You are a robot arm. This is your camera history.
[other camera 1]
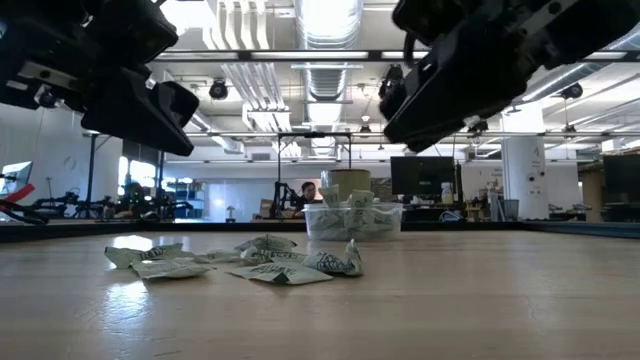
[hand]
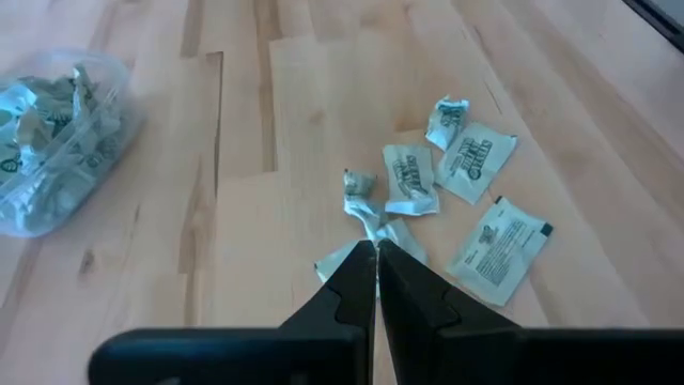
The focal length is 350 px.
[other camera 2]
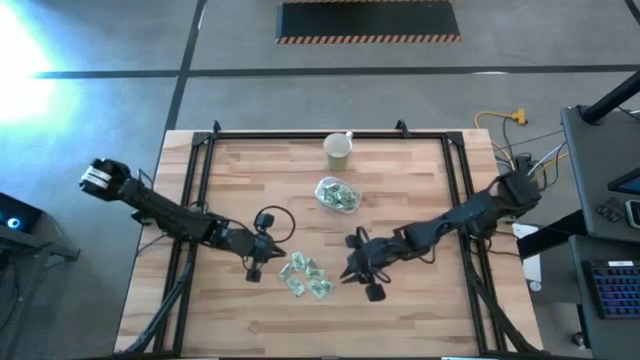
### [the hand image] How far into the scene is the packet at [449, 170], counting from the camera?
about 0.22m

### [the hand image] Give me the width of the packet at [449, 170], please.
about 0.04m

